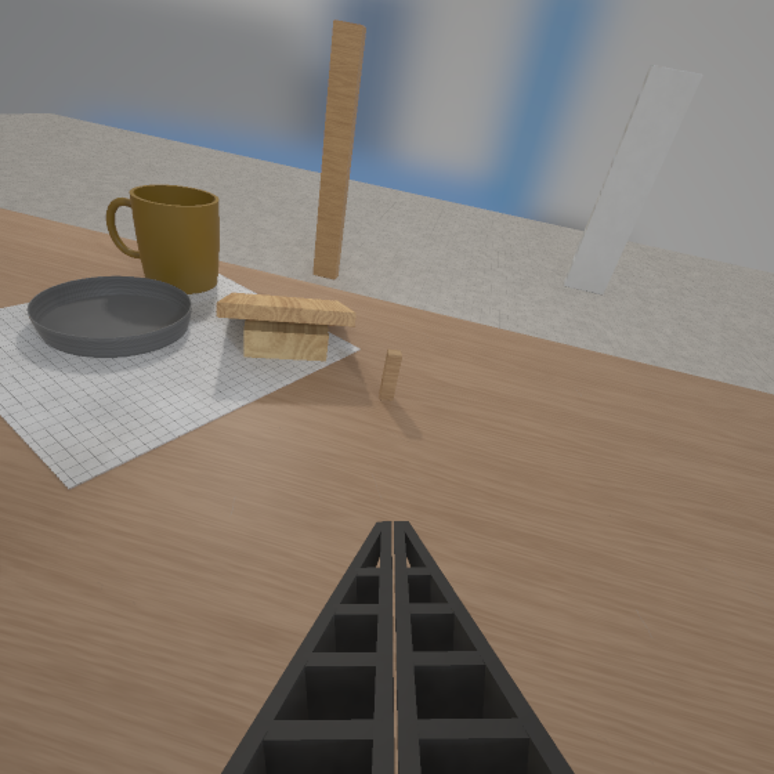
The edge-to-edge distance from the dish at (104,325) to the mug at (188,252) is 1.8 cm.
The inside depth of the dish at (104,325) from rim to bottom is 2.1 cm.
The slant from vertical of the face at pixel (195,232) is 1 deg.
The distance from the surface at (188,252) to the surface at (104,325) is 13.3 cm.
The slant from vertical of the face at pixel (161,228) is 1 deg.
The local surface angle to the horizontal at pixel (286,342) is 90 deg.
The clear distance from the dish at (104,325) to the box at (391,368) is 21.9 cm.
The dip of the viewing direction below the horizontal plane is 33 deg.
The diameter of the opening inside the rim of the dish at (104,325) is 14.7 cm.
